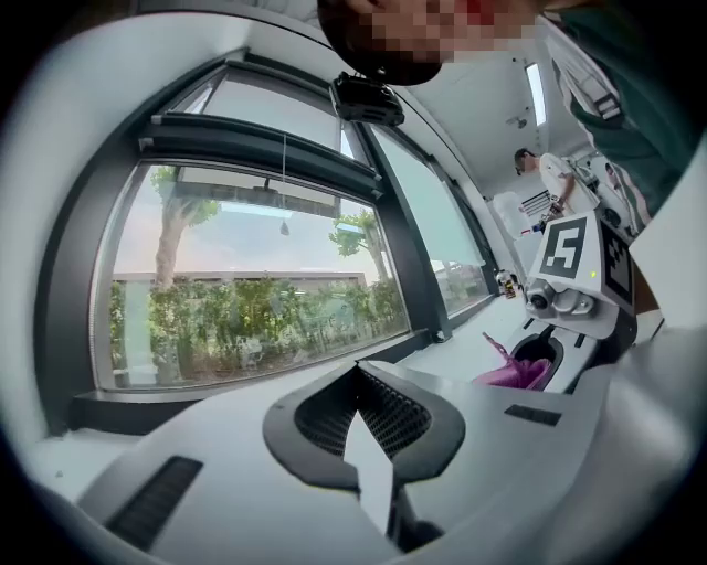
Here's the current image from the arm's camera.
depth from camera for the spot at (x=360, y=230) 0.614 m
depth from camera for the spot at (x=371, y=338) 0.493 m
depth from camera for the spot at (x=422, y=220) 0.927 m
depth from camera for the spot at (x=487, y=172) 2.542 m
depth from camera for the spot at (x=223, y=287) 0.308 m
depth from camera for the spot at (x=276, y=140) 0.385 m
